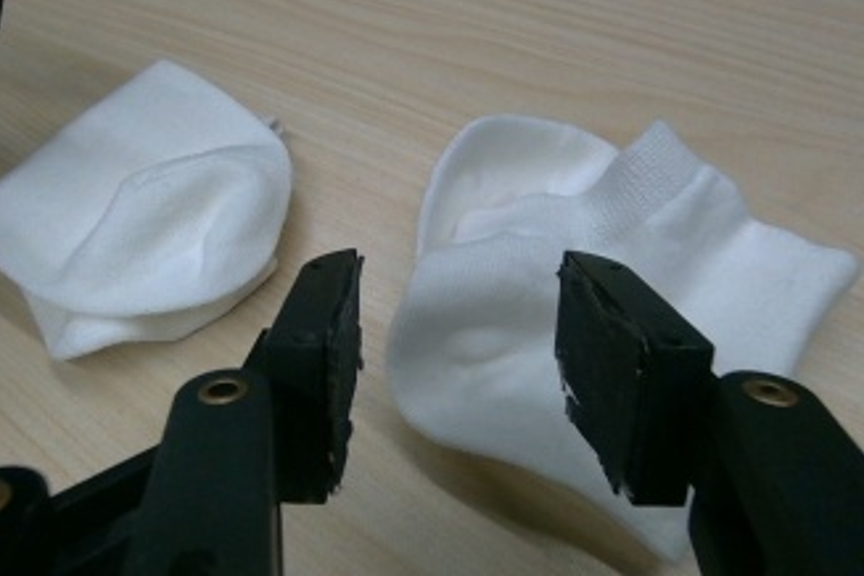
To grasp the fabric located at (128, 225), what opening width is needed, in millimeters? 81 millimeters.
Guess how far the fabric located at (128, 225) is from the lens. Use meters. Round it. 0.15 meters.
